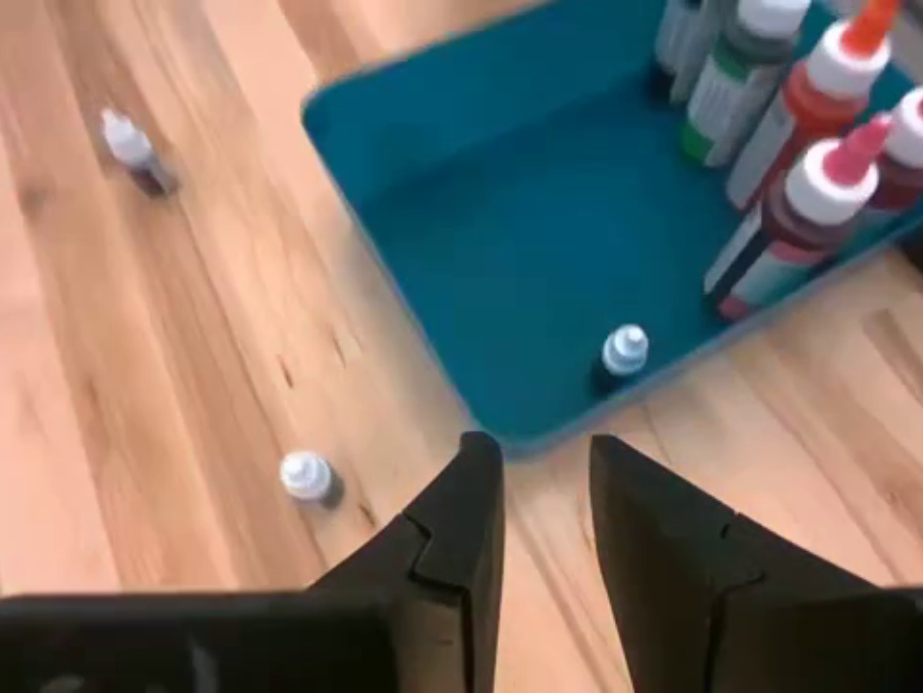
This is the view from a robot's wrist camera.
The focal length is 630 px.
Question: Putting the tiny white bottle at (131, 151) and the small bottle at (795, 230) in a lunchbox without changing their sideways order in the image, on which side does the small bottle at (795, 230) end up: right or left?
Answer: right

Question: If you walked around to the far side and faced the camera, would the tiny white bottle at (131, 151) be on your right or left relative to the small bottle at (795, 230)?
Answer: right

